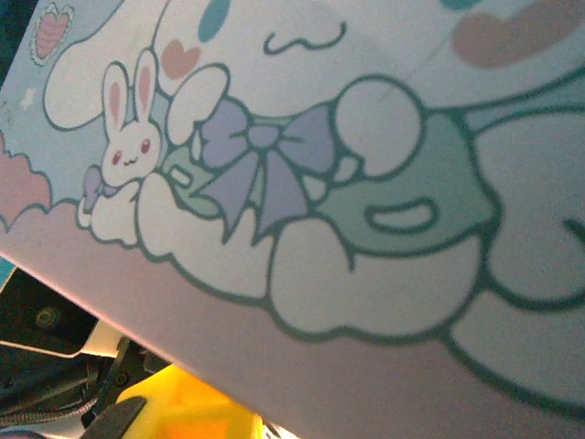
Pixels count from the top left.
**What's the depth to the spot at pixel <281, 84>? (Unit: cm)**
6.2 cm

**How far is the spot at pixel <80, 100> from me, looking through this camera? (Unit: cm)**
8.4 cm

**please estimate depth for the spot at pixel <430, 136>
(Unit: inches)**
2.1 in

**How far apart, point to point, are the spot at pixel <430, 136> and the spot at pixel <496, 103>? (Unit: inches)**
0.4 in

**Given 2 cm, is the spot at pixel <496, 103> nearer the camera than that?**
No

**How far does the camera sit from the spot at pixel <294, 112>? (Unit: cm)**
6.1 cm

